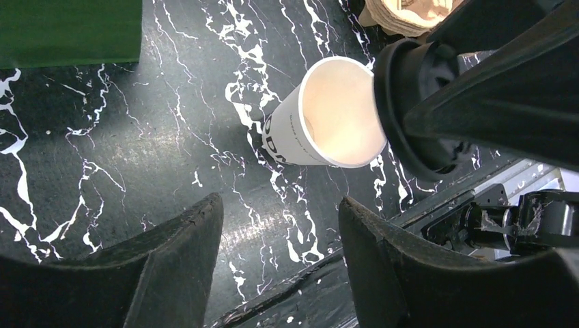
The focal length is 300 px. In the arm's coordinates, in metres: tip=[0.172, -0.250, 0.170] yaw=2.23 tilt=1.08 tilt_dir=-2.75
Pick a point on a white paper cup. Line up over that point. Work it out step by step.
White paper cup: at (334, 109)
Where the gripper would land: (210, 204)
Gap right in the picture ~ 0.083 m
Gap up in the picture ~ 0.081 m
Picture right, in the arm's axes = (cos(yaw), sin(yaw)) = (cos(2.23), sin(2.23)) = (-0.612, 0.790)
Picture up, in the arm's axes = (-sin(yaw), cos(yaw)) = (-0.790, -0.612)
Move = gap right * picture right + gap up * picture up = 0.083 * (-0.612, 0.790) + 0.081 * (-0.790, -0.612) = (-0.115, 0.016) m
New position = tip + move = (0.172, -0.250) + (-0.115, 0.016) = (0.057, -0.234) m
Distance to move = sqrt((-0.115)**2 + 0.016**2) = 0.116 m
Lined up before moving (within 0.02 m)? 0.116 >= 0.02, so no
